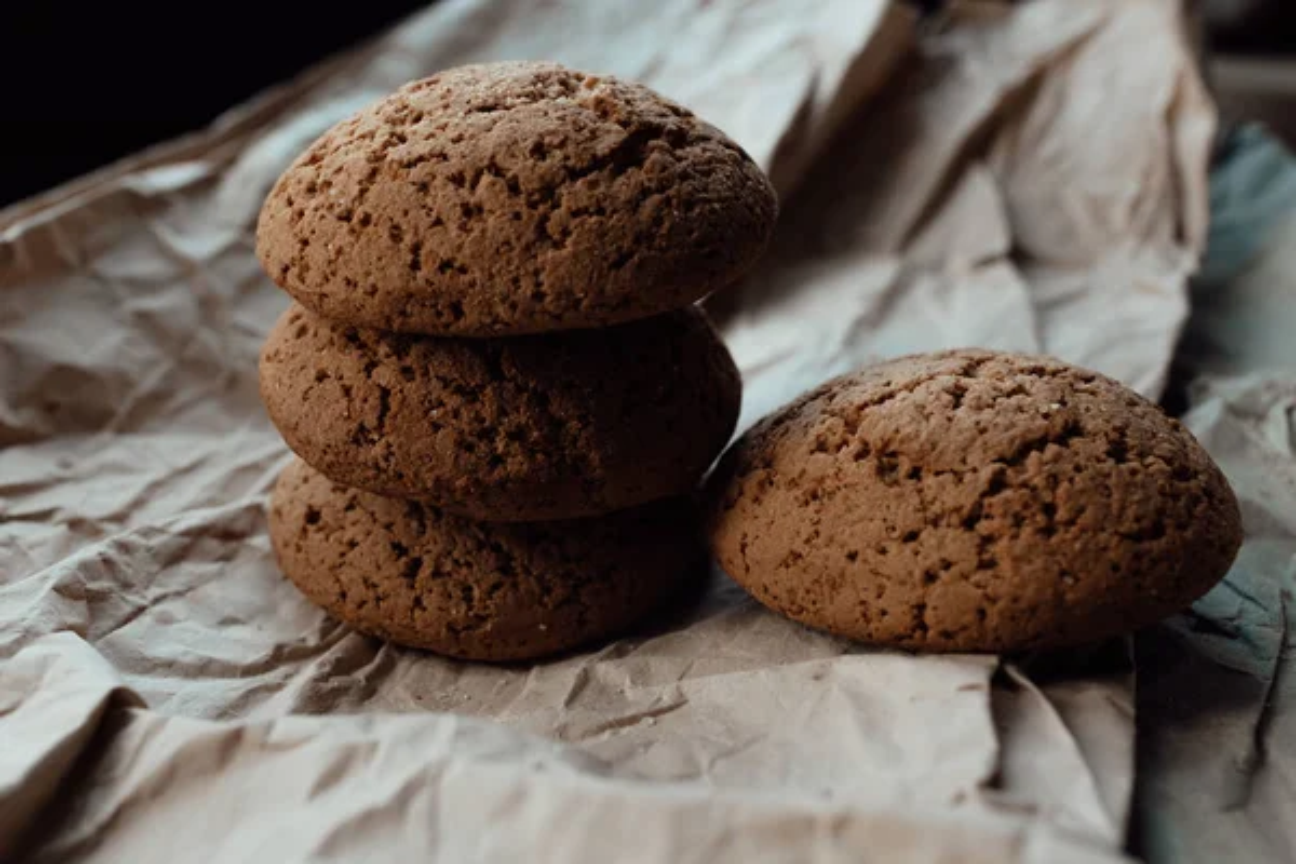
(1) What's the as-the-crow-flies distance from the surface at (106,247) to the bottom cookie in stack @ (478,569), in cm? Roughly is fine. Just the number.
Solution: 11
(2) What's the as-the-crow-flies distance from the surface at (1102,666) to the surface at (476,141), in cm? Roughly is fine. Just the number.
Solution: 10
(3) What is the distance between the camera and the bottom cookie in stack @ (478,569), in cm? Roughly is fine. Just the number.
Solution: 27
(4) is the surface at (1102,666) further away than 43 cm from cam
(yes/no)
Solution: No.
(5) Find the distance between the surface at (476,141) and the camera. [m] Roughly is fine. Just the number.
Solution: 0.25
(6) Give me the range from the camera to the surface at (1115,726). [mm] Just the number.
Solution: 236
